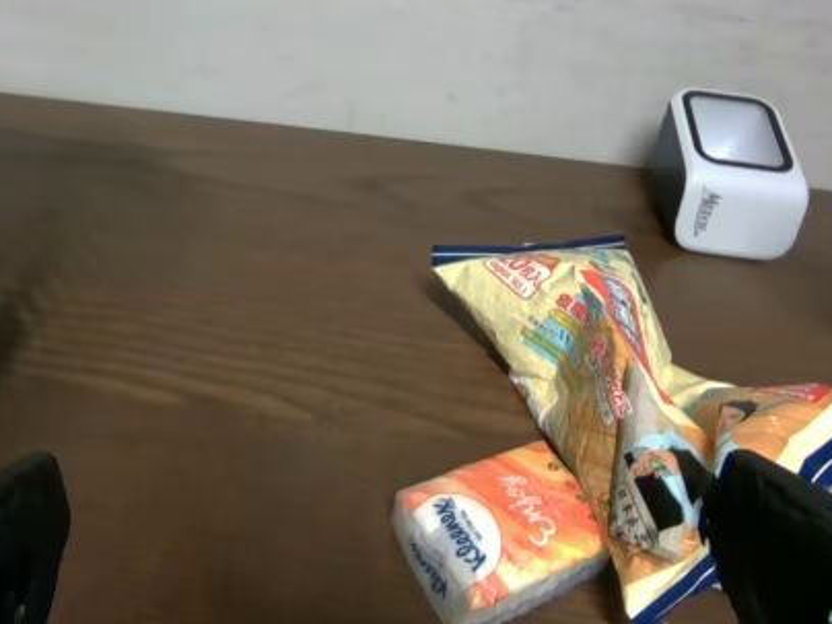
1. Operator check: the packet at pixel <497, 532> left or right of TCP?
right
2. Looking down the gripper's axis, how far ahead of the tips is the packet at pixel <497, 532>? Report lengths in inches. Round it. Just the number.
4
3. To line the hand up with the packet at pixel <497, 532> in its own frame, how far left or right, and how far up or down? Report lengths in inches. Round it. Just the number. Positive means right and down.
(2, 5)
